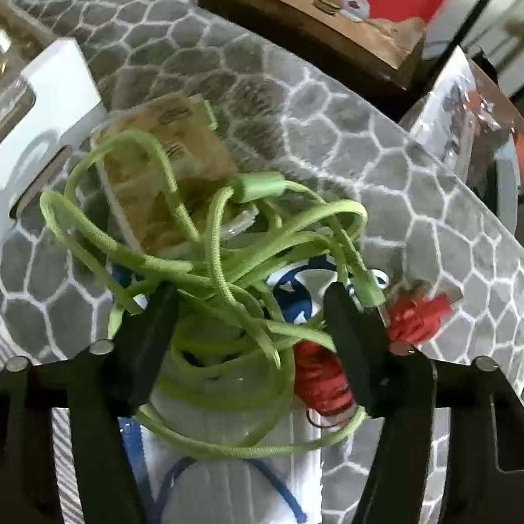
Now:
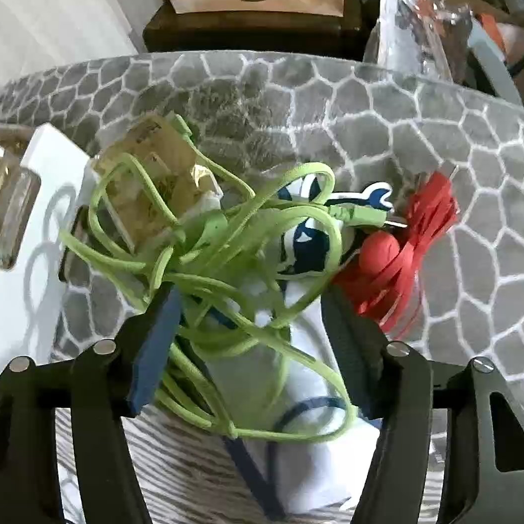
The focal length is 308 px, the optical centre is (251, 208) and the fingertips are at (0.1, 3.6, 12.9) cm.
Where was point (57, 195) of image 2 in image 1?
[48, 134]
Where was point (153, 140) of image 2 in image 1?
[181, 127]
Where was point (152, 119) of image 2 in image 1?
[182, 100]
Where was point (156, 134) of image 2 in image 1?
[185, 121]
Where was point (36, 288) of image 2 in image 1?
out of view
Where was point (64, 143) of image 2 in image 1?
[81, 73]
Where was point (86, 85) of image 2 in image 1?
[129, 12]
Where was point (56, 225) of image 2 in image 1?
[30, 161]
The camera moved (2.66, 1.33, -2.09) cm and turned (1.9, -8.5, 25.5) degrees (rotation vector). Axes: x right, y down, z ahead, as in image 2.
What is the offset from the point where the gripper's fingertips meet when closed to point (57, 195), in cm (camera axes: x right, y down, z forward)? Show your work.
In image 1: (48, 134)
Lens distortion: too large to triangulate
Estimated depth: about 14.9 cm
Right of the camera: about -10.9 cm
Down from the camera: about -0.8 cm
Offset = (right, down, depth) - fingertips = (-10.9, -0.8, 14.9) - (0.1, 3.6, 12.9) = (-11.0, -4.4, 2.0) cm
Between the fingers? no
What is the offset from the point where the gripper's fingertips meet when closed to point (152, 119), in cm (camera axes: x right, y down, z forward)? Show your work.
In image 1: (182, 100)
Lens distortion: small
With the camera's turn undone = (182, 100) rotated by (-1.9, 8.5, -25.5) degrees = (192, 143)
Shift in x = 192 - 152 = 40 px
Pixels from centre = 192 - 251 = -59 px
Depth = (focal length * move right - pixels from centre * move ahead) / shift = (308 * 2.66 - (-59) * (-2.09)) / 40 = (819.28 - 123.31) / 40 = 695.97 / 40 = 17.4 cm
Right of the camera: about -6.0 cm
Down from the camera: about -5.4 cm
Offset = (right, down, depth) - fingertips = (-6.0, -5.4, 17.4) - (0.1, 3.6, 12.9) = (-6.1, -9.0, 4.5) cm
Between the fingers? no
